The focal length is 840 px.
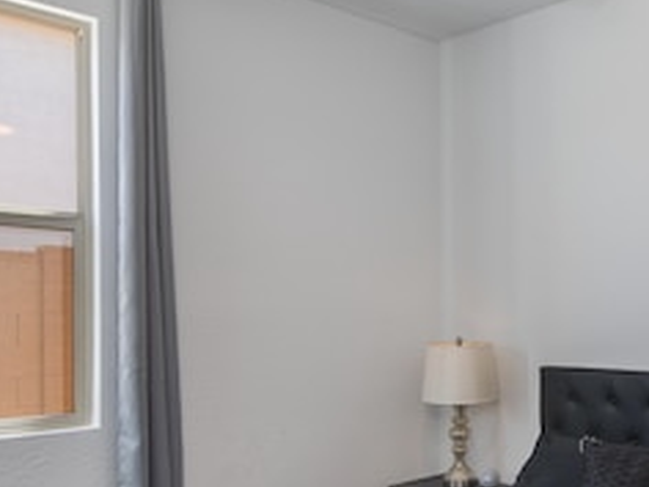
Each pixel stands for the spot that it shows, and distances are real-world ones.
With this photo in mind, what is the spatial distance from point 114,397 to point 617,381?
193 centimetres

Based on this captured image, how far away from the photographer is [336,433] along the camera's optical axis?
387cm

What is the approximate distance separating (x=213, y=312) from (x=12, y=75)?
1.08 meters

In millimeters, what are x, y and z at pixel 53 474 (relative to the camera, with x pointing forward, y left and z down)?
(3163, 919, 824)

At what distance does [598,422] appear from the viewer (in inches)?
130

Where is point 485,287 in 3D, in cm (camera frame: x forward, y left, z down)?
(406, -80, 22)

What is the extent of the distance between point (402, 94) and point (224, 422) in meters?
1.80

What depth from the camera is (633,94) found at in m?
3.42

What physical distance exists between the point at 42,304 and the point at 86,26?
1028mm

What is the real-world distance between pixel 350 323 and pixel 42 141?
4.77 feet

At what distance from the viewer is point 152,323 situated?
324cm

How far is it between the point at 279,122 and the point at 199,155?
0.42 meters

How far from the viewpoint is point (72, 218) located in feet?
11.0

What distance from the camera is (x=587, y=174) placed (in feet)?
11.8

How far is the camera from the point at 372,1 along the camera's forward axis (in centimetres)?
393

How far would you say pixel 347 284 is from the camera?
3.97 metres

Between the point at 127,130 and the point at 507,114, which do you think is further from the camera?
the point at 507,114

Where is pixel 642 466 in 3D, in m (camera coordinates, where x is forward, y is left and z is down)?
(2.52, -1.02, 0.72)

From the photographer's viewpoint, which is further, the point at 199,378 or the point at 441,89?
the point at 441,89

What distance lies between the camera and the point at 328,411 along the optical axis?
12.7 feet
